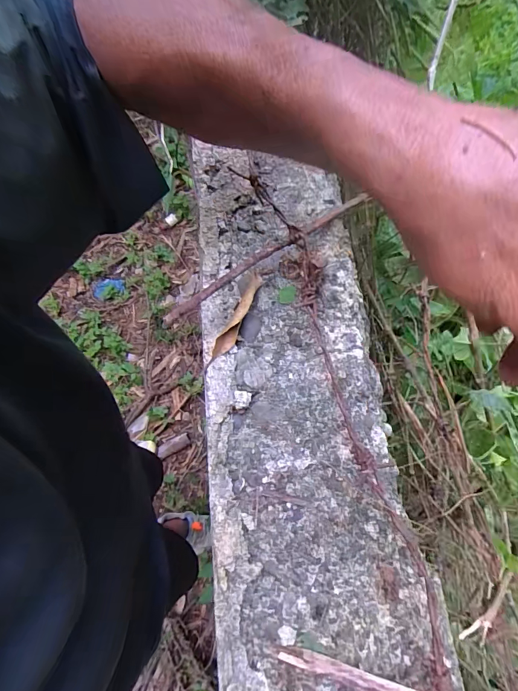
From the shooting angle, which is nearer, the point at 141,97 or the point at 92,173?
the point at 141,97

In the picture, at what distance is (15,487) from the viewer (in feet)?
0.93

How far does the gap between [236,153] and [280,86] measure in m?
0.24

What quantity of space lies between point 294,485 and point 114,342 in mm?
1374

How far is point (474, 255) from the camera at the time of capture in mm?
130

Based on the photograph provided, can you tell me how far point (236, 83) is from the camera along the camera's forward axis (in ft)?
0.57

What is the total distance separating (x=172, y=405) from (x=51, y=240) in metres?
1.23

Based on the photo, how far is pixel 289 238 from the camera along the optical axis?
1.034ft

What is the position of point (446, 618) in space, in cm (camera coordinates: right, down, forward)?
(12.9, 18.8, 26.1)

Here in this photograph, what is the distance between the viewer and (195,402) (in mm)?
1473

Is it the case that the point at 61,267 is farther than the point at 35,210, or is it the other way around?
the point at 61,267

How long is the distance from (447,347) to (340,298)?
22.6 centimetres

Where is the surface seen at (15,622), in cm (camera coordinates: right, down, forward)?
(-16.0, 18.2, 25.0)

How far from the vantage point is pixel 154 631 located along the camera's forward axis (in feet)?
1.85

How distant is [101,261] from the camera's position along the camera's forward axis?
65.46 inches

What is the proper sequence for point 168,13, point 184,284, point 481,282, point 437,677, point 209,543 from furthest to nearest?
1. point 184,284
2. point 209,543
3. point 437,677
4. point 168,13
5. point 481,282

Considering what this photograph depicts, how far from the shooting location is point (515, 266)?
12.5cm

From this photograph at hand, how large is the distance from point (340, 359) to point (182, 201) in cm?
170.0

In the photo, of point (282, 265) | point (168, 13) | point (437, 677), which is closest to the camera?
point (168, 13)

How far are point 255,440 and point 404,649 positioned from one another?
16.2cm

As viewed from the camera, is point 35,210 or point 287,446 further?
point 287,446

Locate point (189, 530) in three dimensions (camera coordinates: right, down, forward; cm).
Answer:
(-21.3, 56.4, 115.9)

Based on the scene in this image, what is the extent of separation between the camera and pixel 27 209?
0.24 metres
